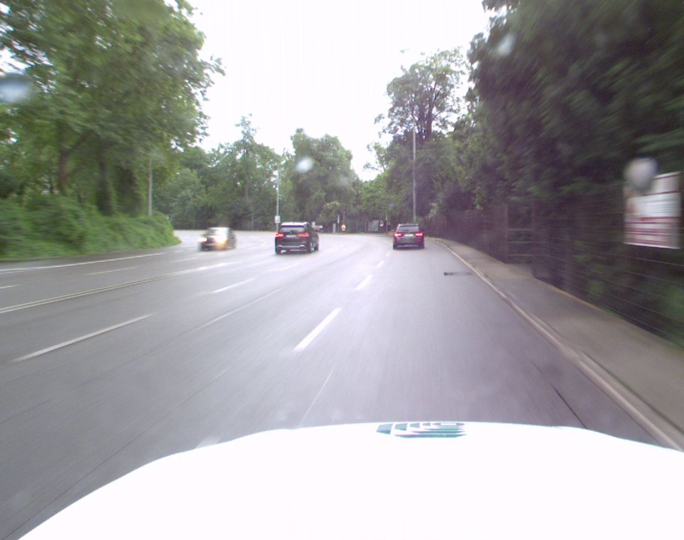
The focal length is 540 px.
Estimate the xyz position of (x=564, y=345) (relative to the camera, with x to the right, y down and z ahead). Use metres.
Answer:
(2.53, 0.85, 5.89)

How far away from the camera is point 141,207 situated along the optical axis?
5330 cm

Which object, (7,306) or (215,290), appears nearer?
(7,306)

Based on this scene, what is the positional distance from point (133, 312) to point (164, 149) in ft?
130

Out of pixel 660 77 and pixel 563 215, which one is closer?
pixel 660 77

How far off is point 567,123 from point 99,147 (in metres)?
34.2

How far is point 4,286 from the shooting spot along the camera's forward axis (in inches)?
585

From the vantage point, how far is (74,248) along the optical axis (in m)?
32.8

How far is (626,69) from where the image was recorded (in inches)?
259

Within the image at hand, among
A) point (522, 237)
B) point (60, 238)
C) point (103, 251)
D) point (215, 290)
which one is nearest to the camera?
point (215, 290)

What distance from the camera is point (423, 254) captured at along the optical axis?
25.3 m

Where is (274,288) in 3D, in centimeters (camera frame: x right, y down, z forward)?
(-148, 39, 1321)

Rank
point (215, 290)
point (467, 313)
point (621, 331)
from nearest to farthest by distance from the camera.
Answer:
point (621, 331) < point (467, 313) < point (215, 290)

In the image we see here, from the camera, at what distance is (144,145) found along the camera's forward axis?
36765mm

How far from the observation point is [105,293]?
12793 millimetres

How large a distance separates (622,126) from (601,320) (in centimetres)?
284

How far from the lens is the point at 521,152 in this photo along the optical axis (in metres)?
11.1

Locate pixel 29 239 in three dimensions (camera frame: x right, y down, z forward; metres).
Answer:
(-16.06, -1.75, 30.84)

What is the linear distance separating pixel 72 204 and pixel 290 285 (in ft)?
87.7

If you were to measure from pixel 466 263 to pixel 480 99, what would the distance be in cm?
811

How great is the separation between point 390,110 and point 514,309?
45.7 meters

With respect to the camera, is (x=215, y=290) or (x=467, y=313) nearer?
(x=467, y=313)

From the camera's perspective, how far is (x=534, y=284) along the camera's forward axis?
1119 cm
